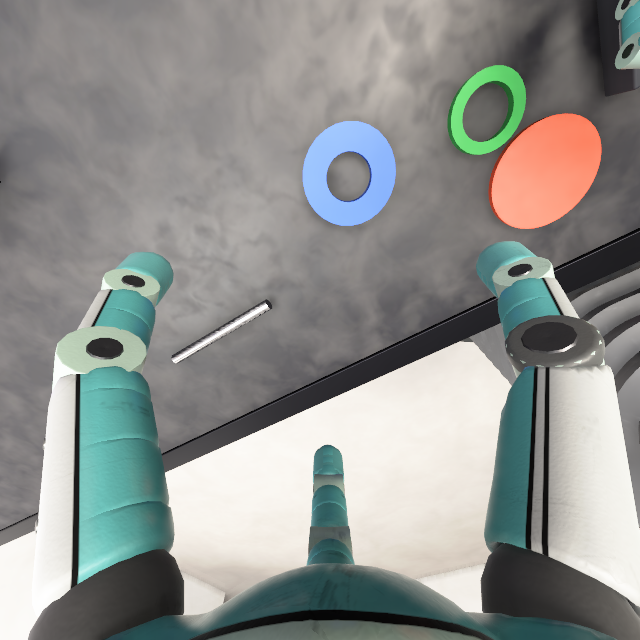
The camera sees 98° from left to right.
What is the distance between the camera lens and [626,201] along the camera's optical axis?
0.940 ft

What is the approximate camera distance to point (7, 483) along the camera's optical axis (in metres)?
0.535

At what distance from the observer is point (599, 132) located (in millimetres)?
258

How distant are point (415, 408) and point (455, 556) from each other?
76.28 inches

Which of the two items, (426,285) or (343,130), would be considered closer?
(343,130)

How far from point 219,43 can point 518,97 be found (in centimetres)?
25.9

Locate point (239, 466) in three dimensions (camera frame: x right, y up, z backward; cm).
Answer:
(-52.4, -95.3, -178.3)

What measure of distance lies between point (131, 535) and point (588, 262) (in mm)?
443

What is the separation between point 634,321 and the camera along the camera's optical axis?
319 millimetres

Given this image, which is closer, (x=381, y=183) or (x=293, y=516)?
(x=381, y=183)

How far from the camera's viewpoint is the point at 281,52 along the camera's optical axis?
23.0 cm

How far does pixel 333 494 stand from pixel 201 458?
6.381 ft

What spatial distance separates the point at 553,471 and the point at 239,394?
41.8 centimetres

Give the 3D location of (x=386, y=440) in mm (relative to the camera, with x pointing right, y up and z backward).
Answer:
(402, -728, -1657)

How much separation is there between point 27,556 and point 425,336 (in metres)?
2.967

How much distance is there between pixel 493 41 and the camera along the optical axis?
0.745 feet

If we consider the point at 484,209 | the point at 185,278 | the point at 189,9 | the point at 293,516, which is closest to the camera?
the point at 189,9

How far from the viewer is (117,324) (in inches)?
2.92

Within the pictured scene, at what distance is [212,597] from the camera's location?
8.815 feet

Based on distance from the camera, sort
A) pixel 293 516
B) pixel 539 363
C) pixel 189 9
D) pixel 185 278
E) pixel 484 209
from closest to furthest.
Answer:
1. pixel 539 363
2. pixel 189 9
3. pixel 484 209
4. pixel 185 278
5. pixel 293 516

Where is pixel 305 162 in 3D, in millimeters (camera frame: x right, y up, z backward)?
(-14, 149, -259)

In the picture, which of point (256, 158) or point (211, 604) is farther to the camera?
point (211, 604)

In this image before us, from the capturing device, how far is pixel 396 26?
223 mm
